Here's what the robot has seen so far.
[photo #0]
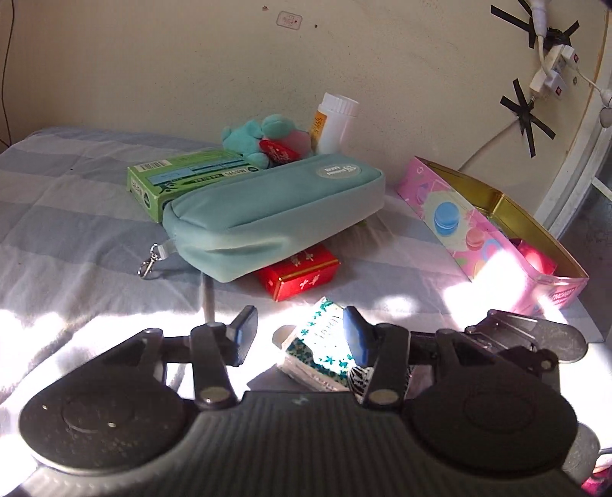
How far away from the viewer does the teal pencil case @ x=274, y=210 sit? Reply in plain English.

In camera coordinates, the teal pencil case @ x=274, y=210 has a depth of 0.192 meters.

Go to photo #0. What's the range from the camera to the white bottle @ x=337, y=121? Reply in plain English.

The depth at the white bottle @ x=337, y=121 is 0.299 meters.

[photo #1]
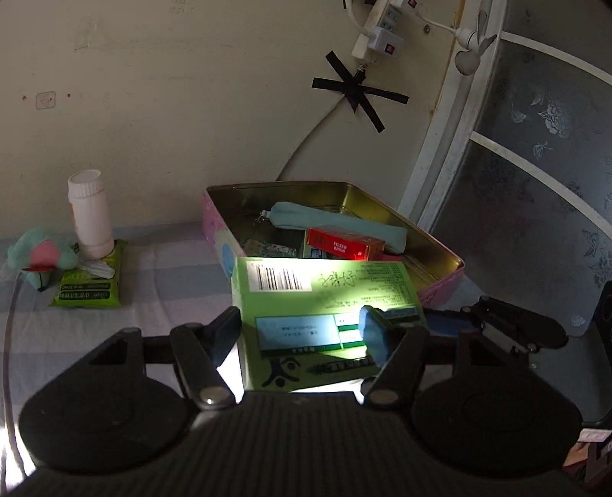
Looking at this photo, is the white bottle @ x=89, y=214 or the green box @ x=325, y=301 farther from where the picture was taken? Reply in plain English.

Between the white bottle @ x=89, y=214 and the green box @ x=325, y=301, the more distant from the lens is the white bottle.

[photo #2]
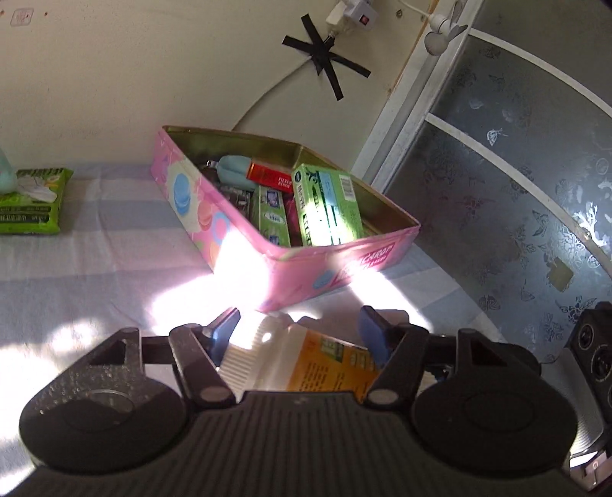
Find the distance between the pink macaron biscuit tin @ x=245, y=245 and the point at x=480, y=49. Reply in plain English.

Measured point to point, the pink macaron biscuit tin @ x=245, y=245 and the point at x=480, y=49 are 0.703 meters apart.

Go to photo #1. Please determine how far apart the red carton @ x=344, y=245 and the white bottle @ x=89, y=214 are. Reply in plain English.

The vector from the red carton @ x=344, y=245 to the white bottle @ x=89, y=214 has a length of 0.301 meters.

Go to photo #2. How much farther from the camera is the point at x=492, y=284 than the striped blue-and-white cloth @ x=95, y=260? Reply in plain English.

Taking the striped blue-and-white cloth @ x=95, y=260 as the reference, the point at x=492, y=284 is farther away by 0.323 meters.

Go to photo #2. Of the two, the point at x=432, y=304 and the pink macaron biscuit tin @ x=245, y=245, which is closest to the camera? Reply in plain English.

Between the point at x=432, y=304 and the pink macaron biscuit tin @ x=245, y=245, the one closer to the camera is the pink macaron biscuit tin @ x=245, y=245.

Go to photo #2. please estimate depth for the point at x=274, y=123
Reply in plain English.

Relative to the camera, the point at x=274, y=123 sits at a depth of 0.487 meters.

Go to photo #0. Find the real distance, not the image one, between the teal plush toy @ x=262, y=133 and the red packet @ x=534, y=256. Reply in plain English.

The actual distance between the teal plush toy @ x=262, y=133 and the red packet @ x=534, y=256 is close to 0.403 meters.

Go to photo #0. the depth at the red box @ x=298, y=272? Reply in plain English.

The red box @ x=298, y=272 is at a depth of 0.198 meters.

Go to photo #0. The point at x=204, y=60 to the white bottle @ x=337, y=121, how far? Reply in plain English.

The white bottle @ x=337, y=121 lies at a distance from the point at x=204, y=60 of about 0.214 meters.

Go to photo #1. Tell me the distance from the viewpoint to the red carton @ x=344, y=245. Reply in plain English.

The depth at the red carton @ x=344, y=245 is 0.331 meters.

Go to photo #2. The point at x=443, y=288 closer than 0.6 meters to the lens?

yes

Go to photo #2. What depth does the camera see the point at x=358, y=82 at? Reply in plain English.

The camera is separated from the point at x=358, y=82 by 0.524 meters.

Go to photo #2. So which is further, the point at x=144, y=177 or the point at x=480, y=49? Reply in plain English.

Looking at the point at x=144, y=177 and the point at x=480, y=49, the one further back is the point at x=480, y=49.

